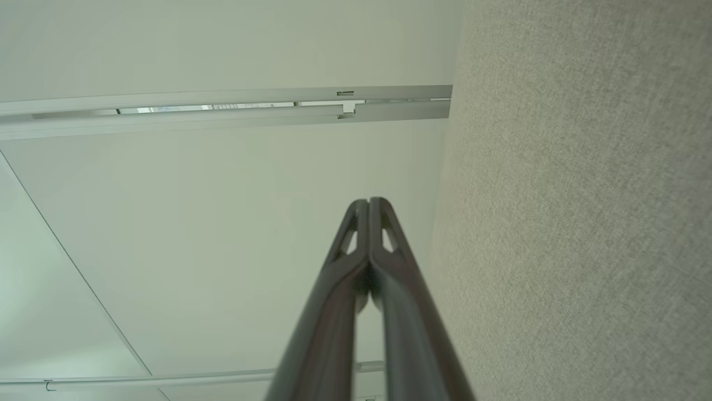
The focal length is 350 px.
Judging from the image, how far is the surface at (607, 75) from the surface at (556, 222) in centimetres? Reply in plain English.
About 8.3 centimeters apart.
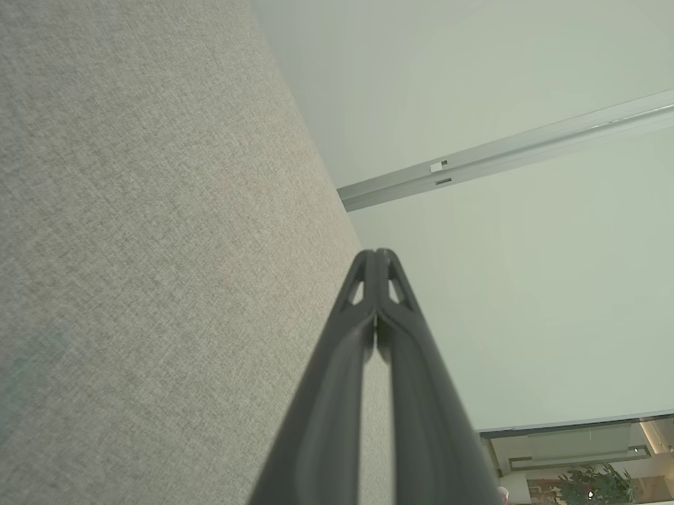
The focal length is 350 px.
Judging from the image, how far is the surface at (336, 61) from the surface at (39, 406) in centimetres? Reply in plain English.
About 65.5 centimeters apart.
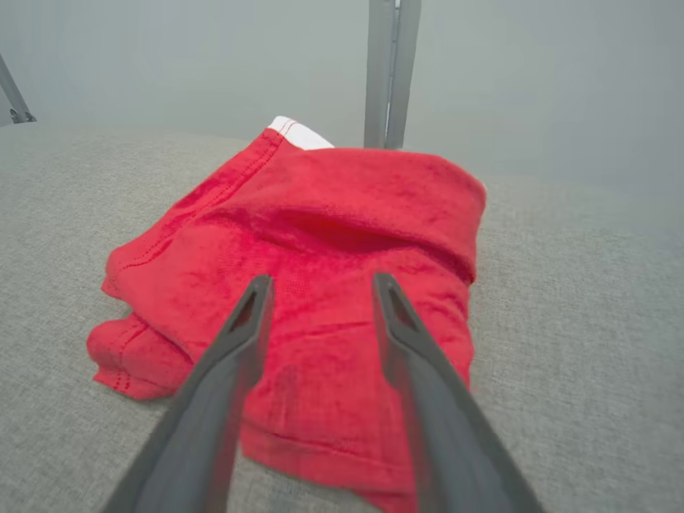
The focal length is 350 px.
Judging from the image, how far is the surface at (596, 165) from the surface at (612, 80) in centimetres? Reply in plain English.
About 12.3 centimeters apart.
